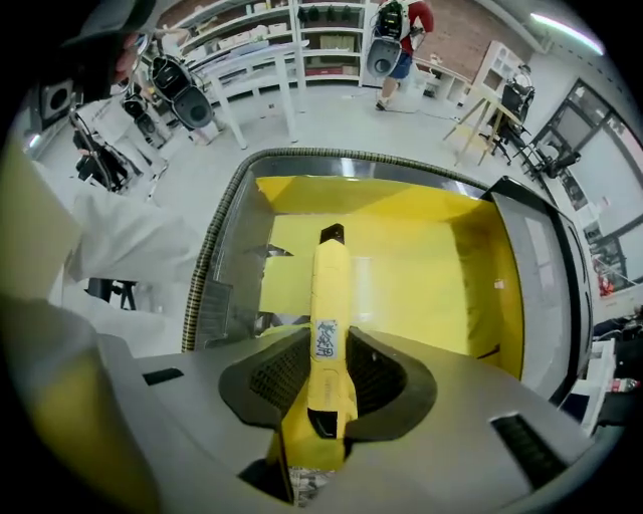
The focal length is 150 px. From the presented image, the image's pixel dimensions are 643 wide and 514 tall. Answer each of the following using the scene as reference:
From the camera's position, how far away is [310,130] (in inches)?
49.01

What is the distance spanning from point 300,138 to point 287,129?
0.27 m

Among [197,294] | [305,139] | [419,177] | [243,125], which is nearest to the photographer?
[197,294]

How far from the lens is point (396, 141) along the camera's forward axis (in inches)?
46.35

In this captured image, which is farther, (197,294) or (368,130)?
(368,130)

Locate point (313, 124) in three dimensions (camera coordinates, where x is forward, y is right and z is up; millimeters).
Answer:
(1278, -143, 1358)

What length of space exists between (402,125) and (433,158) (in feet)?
1.92

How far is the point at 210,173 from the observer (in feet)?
3.62

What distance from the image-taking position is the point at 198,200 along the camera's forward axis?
1.00 m

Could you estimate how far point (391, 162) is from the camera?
0.18m

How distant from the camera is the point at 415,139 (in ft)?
3.95

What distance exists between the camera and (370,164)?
0.18 m

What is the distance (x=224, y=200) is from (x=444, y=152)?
1.95 metres

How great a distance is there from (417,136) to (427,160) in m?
0.43

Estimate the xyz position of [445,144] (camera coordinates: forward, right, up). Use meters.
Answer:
(1.209, 1.320, 1.260)

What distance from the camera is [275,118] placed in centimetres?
136.6

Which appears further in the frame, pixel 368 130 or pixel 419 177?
pixel 368 130
